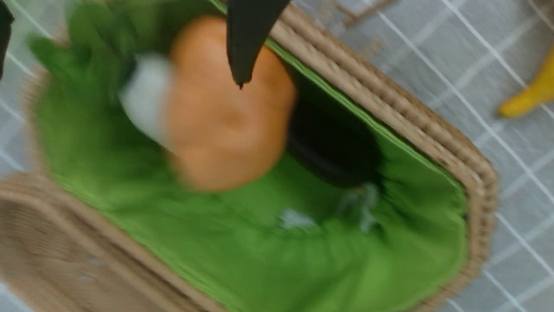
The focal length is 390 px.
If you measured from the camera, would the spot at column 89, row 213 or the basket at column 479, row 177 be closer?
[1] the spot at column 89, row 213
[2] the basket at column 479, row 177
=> 2
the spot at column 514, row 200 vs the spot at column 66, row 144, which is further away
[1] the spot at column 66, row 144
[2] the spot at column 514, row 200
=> 2
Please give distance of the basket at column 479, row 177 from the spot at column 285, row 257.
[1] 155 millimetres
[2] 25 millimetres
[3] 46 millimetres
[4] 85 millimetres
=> 1
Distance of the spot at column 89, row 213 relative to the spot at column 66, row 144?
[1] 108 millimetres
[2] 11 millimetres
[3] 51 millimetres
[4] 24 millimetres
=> 3
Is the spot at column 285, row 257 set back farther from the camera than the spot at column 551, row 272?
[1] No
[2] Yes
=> 1
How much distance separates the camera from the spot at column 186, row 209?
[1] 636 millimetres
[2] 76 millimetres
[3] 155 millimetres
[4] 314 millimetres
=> 4
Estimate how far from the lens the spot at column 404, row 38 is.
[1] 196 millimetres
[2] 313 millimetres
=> 2
